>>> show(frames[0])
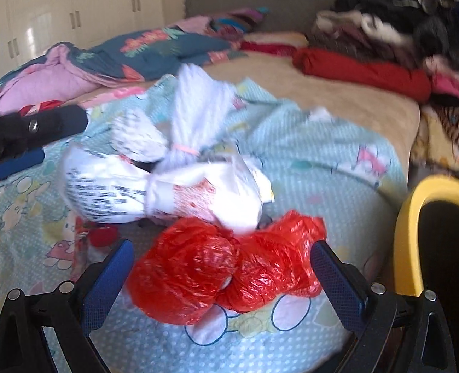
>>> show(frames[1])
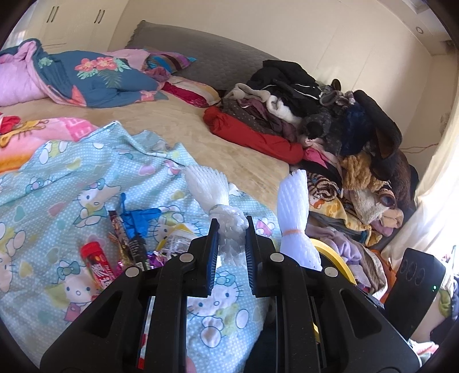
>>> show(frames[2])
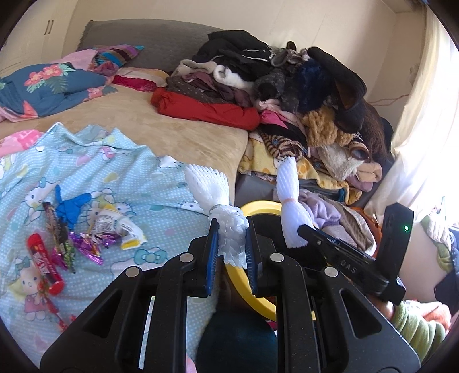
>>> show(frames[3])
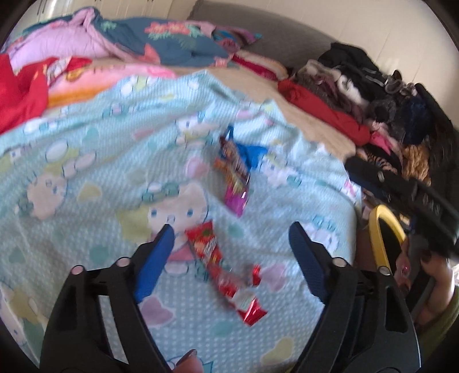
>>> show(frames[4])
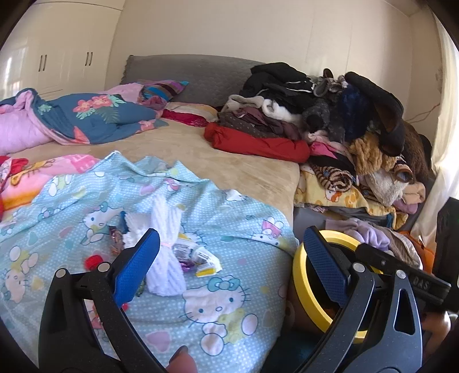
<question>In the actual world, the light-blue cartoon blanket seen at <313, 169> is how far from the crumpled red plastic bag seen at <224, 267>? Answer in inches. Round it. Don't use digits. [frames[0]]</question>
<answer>Seven inches</answer>
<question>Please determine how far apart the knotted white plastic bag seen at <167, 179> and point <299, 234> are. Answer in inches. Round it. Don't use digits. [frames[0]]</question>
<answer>Four inches</answer>
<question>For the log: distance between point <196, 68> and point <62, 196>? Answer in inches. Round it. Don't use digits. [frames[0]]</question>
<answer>Six inches</answer>
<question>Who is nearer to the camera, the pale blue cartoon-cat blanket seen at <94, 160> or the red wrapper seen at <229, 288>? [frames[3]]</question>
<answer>The red wrapper</answer>
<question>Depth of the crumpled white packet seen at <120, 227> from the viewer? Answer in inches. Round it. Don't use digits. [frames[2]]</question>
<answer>Eight inches</answer>
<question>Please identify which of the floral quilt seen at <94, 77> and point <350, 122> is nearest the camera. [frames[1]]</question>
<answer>The floral quilt seen at <94, 77></answer>
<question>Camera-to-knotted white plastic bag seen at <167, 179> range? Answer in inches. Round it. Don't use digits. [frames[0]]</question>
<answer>Six inches</answer>
